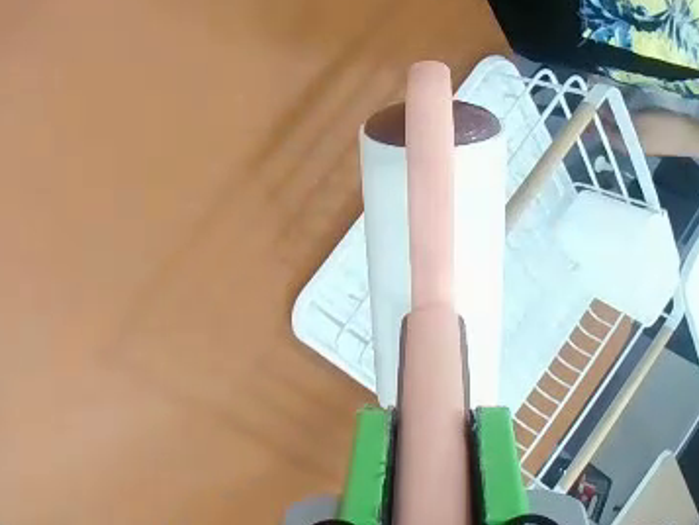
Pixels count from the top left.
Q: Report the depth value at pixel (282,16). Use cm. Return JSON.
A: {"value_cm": 47.6}
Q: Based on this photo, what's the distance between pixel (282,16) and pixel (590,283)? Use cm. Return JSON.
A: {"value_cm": 51.6}
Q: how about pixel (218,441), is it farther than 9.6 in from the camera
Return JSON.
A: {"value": true}
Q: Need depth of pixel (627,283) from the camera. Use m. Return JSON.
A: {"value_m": 0.741}
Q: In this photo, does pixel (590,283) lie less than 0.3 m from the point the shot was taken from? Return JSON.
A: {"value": false}
